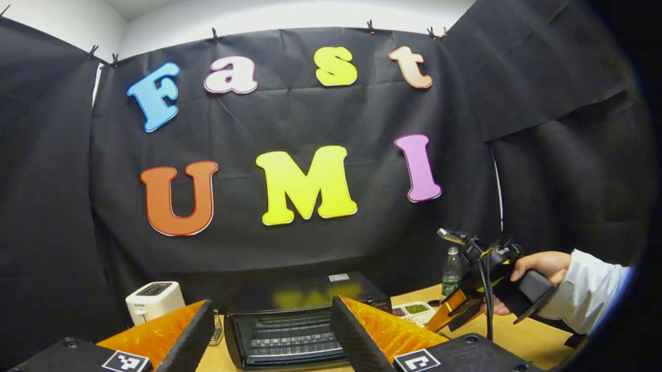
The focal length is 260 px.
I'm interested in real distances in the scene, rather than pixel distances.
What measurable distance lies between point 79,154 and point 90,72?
48.3 centimetres

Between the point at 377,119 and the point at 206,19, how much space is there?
3.972 ft

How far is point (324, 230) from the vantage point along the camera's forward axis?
2.999 feet

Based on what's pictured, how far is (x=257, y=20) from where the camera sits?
1030 mm

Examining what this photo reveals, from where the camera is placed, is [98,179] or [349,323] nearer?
[349,323]

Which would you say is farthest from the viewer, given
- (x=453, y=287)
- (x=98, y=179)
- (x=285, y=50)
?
(x=285, y=50)

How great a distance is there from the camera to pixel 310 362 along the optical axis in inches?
16.29

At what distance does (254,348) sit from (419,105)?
1.206 metres

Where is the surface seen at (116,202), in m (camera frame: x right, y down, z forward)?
(-0.820, 0.071, 0.735)

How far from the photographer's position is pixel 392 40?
3.698ft

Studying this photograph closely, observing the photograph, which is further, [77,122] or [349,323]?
[77,122]

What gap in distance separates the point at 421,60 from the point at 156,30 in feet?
5.209

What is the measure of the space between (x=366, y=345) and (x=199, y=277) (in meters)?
0.876

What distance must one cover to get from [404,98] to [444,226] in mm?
659

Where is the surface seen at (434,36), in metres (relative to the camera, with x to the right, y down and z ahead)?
(0.667, -0.969, 1.165)

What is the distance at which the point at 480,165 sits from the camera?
3.540 feet

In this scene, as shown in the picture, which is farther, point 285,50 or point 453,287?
point 285,50

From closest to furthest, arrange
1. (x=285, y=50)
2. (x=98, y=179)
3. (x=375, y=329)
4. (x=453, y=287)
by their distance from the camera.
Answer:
(x=375, y=329)
(x=453, y=287)
(x=98, y=179)
(x=285, y=50)

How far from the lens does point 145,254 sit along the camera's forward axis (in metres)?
0.743

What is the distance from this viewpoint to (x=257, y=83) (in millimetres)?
945

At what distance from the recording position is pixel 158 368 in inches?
2.11

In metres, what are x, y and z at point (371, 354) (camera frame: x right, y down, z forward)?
(0.022, 0.079, 0.085)

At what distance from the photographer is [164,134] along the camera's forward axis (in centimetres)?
83.0
